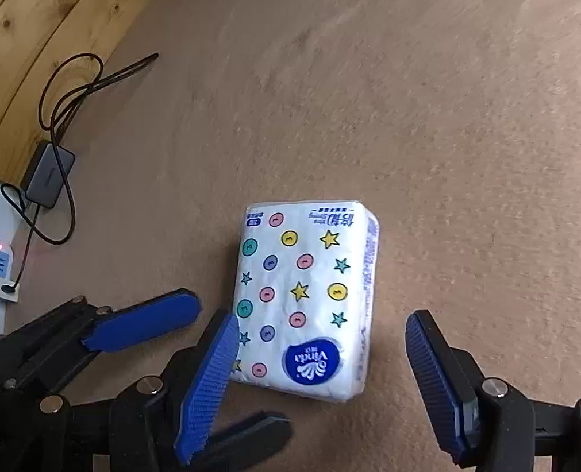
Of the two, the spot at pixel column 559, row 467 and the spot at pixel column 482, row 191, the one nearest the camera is the spot at pixel column 559, row 467.
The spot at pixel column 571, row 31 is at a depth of twelve centimetres.
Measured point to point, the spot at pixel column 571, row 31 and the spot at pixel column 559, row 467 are twenty-one centimetres apart.
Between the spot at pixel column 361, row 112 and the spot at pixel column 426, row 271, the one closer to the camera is the spot at pixel column 426, row 271.
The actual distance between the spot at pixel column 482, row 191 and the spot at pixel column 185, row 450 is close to fourteen centimetres.
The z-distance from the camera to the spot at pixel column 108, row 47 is thirty-eight centimetres.
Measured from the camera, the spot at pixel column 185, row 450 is seven centimetres away.
